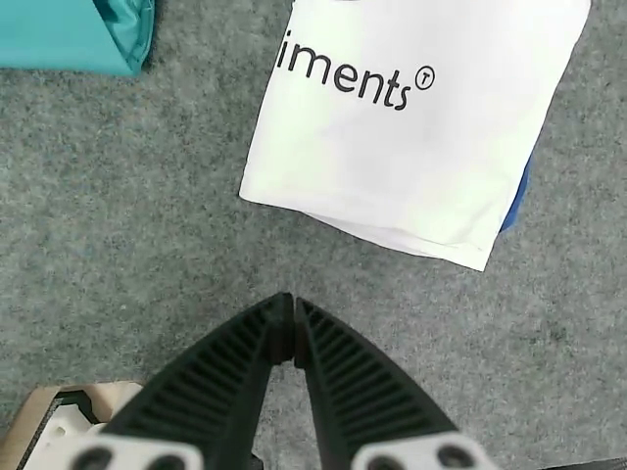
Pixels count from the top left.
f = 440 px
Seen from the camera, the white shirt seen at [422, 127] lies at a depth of 23.1 centimeters.
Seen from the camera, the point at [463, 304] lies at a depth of 28.9 centimeters.
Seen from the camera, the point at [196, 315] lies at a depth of 25.2 centimeters.
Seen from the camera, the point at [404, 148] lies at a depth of 23.0 centimeters.
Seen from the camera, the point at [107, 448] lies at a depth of 7.3 centimeters.
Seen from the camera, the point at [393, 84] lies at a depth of 22.3 centimeters.
